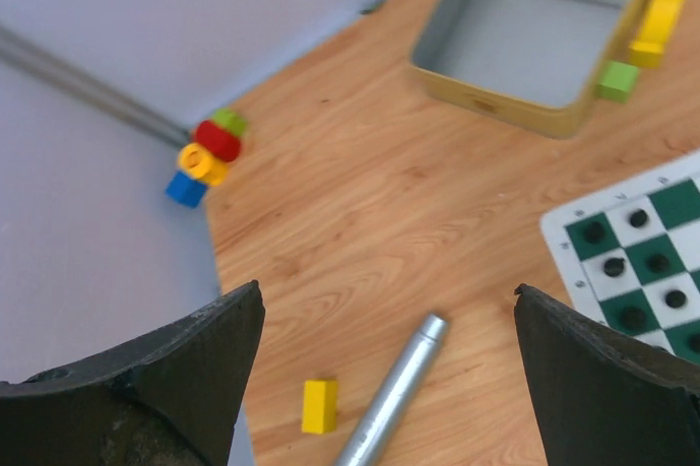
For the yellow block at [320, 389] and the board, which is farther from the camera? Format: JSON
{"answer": "yellow block"}
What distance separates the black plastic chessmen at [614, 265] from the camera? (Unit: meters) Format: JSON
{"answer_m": 0.375}
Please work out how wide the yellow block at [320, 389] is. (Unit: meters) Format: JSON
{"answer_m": 0.033}
